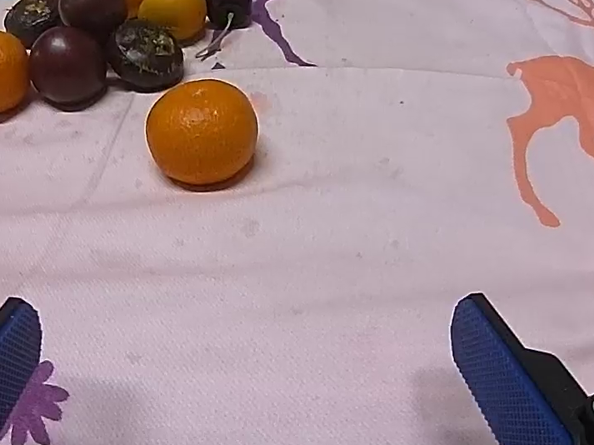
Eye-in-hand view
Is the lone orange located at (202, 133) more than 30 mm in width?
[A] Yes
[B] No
A
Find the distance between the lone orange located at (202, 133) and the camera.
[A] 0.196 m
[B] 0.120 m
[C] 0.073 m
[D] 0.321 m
A
